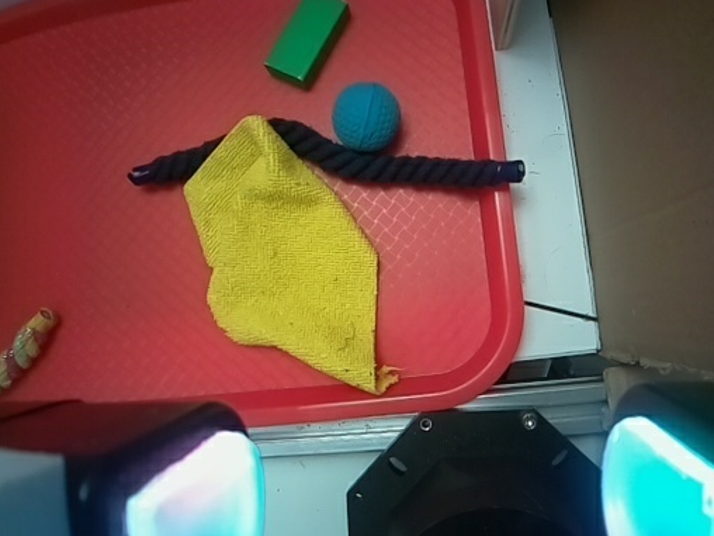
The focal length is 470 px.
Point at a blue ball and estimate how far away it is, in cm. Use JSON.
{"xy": [367, 116], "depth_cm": 26.5}
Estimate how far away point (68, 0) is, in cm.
29.9
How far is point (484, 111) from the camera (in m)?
0.281
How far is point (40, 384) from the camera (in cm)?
28.6
